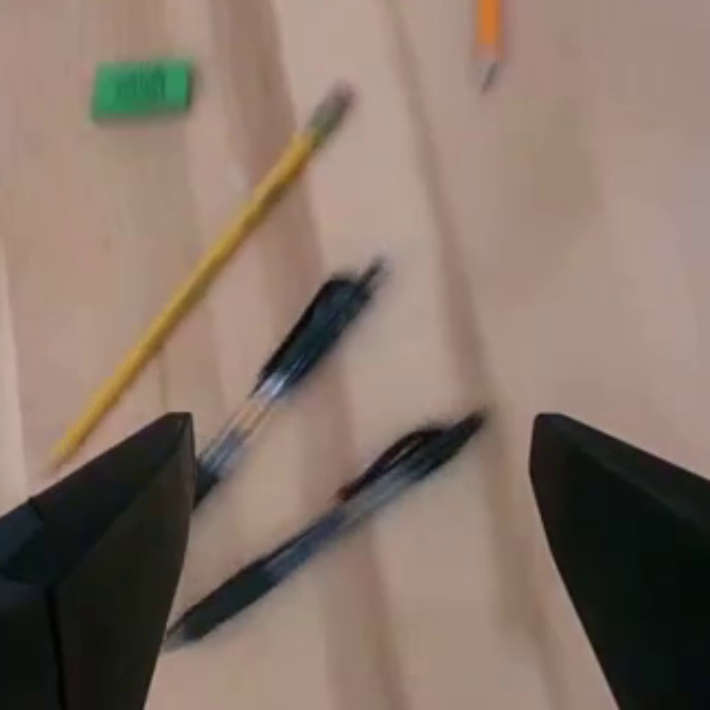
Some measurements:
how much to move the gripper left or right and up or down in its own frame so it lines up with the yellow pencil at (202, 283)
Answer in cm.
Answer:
left: 4.4, down: 2.6
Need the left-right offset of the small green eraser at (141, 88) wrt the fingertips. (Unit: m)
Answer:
left: 0.072
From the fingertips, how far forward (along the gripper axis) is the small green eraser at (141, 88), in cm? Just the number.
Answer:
20.4
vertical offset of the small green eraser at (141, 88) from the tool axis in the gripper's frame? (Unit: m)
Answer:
up: 0.042
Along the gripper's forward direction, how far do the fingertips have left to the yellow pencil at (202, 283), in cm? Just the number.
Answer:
16.0
